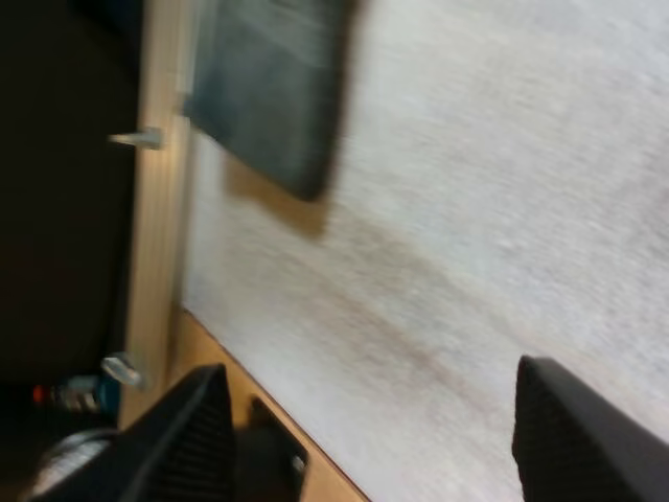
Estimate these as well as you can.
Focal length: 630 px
Is it the spot at pixel (632, 190) or the spot at pixel (527, 334) that's closer to the camera? -> The spot at pixel (632, 190).
From where this photo was taken, how far away is the spot at pixel (552, 343)? -> About 10.9 inches.
Please tell me the depth of the spot at pixel (464, 479) as seen from the camera. -> About 12.7 inches.
Where along the depth axis is the spot at pixel (329, 202), counting from the camera? -> About 15.2 inches.
Could you estimate how far the spot at pixel (586, 87) is from the camera? -> About 10.0 inches.
